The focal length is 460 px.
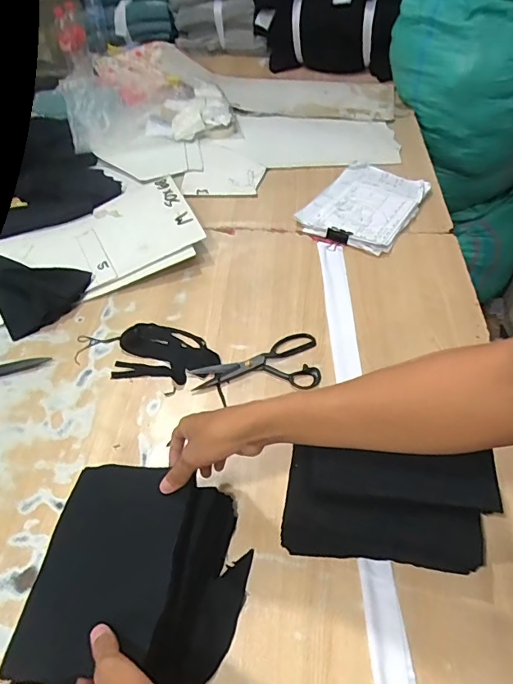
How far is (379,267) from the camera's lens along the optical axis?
92.8 centimetres

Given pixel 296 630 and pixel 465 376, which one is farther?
pixel 296 630

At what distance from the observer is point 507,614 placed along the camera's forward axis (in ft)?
1.723

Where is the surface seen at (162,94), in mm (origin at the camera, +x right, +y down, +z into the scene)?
(-287, -755, 1397)

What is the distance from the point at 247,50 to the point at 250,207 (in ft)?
3.837

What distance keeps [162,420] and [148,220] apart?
18.99 inches

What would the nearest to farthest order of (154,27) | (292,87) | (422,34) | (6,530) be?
(6,530), (422,34), (292,87), (154,27)

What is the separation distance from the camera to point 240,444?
1.592ft

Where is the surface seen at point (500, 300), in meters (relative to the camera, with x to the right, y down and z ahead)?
(1.035, -0.176, 1.941)

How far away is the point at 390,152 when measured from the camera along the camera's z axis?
1.253 m

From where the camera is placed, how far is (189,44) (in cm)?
186.5

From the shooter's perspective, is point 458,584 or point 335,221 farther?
point 335,221

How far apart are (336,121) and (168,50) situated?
62.2 cm

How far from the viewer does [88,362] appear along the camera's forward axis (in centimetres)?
78.8

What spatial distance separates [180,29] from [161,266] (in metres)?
1.388

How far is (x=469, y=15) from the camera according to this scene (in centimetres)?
116.3

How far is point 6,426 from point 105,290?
0.307m

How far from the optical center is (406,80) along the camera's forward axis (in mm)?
1347

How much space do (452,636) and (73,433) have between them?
56.6cm

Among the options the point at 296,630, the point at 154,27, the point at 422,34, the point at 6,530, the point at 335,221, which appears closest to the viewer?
the point at 296,630

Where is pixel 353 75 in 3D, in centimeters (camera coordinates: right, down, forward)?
(34.6, -94.9, 162.8)

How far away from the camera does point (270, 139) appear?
1323 millimetres
